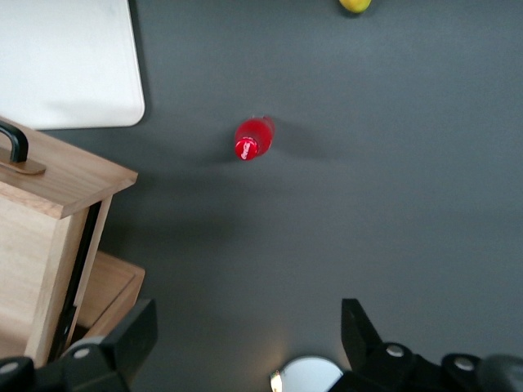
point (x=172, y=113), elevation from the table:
0.0 cm.
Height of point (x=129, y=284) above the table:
5.1 cm.
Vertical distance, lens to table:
56.2 cm.
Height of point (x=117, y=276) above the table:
4.3 cm.
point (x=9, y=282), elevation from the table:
20.4 cm.
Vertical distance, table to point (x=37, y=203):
31.1 cm.
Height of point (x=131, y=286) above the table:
5.2 cm.
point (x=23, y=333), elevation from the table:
21.2 cm.
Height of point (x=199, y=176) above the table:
0.0 cm.
